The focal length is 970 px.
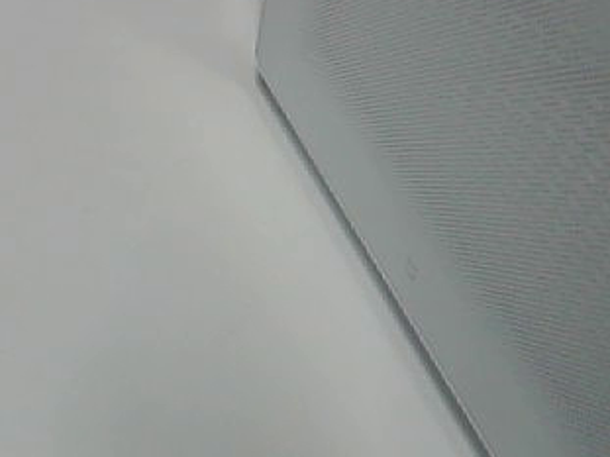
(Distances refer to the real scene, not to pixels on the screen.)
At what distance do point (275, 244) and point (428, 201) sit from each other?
9.5 centimetres

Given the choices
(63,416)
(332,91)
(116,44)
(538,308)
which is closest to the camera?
(538,308)

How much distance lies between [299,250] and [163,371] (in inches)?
3.57

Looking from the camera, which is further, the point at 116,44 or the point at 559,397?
the point at 116,44

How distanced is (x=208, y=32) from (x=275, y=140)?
0.09 meters

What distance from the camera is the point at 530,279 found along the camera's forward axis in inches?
13.47

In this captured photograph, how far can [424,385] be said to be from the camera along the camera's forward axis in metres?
0.42

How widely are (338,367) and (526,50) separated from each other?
0.17 m

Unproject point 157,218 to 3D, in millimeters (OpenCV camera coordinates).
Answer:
(-70, -5, 462)

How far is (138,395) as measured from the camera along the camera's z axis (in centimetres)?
40.1

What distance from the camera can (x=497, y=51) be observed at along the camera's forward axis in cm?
32.5

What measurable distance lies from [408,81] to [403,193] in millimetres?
53

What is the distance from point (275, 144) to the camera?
504mm

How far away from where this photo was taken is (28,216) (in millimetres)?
453

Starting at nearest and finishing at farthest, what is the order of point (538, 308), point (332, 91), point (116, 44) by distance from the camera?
1. point (538, 308)
2. point (332, 91)
3. point (116, 44)

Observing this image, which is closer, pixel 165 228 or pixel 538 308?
pixel 538 308

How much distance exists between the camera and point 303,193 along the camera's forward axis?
1.586 feet

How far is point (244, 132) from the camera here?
50.6cm

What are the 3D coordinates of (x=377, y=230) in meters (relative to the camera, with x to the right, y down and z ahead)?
(0.034, 0.001, 0.447)

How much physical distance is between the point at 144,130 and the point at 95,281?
0.325ft

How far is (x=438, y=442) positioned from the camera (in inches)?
15.92

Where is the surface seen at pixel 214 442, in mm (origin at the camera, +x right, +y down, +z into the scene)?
(-36, 86, 391)

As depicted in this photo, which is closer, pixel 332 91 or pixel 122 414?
pixel 122 414
